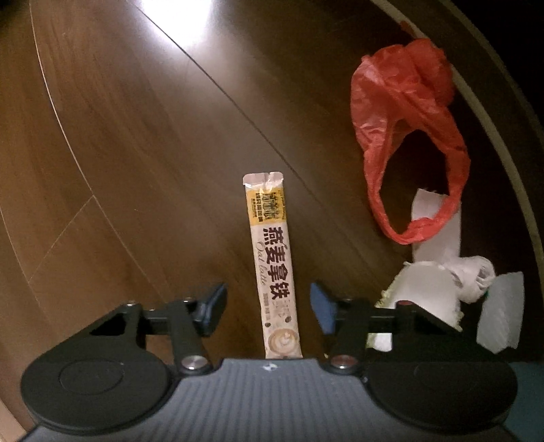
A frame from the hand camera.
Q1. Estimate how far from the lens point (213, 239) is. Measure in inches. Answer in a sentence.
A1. From the lens, point (213, 239) is about 7.2 inches away.

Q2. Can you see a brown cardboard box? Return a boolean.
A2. False

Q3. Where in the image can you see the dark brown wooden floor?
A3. (135, 153)

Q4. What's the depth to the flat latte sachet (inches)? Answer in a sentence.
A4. The camera depth at the flat latte sachet is 6.9 inches.

